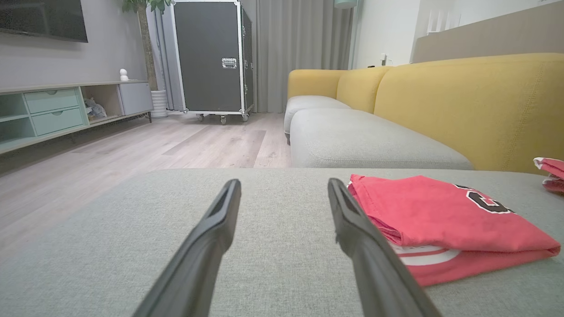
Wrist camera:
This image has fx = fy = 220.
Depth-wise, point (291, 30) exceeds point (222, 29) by 1.01 metres.
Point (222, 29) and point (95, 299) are 2.66 metres apart.
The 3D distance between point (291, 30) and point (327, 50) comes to 0.62 metres.
